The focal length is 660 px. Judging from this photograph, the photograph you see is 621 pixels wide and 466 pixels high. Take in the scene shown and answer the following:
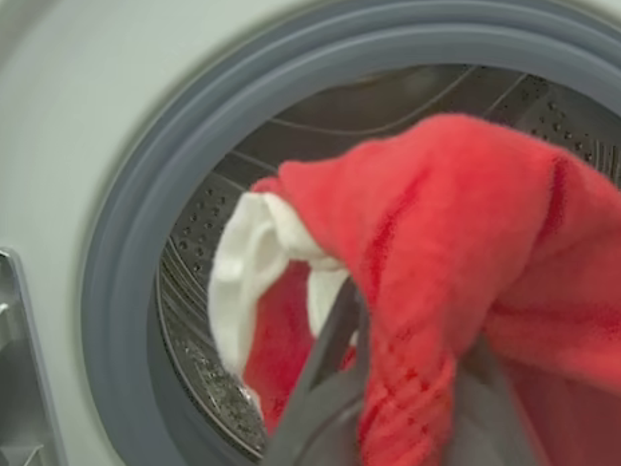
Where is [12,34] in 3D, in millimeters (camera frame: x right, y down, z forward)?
(-116, -78, 282)

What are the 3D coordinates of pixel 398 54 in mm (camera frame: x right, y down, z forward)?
(37, -76, 280)

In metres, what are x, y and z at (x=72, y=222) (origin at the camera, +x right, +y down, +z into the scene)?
(-0.105, -0.004, 0.315)

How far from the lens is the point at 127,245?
0.315m

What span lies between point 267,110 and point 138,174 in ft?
0.207

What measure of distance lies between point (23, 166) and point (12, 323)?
0.074 meters

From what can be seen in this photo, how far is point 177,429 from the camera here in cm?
36.7

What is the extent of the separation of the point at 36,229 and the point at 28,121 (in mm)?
49

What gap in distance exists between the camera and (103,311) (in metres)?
0.326

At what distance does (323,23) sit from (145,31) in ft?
0.238

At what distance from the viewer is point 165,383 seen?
14.35 inches

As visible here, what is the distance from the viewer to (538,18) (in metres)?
0.270

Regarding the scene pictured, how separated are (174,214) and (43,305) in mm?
78

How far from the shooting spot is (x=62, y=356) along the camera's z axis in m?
0.337

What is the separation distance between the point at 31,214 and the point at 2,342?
5.9 centimetres

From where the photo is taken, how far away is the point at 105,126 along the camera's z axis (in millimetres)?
299

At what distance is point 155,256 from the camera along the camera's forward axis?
0.317m

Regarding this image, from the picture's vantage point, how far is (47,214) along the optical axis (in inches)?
12.36
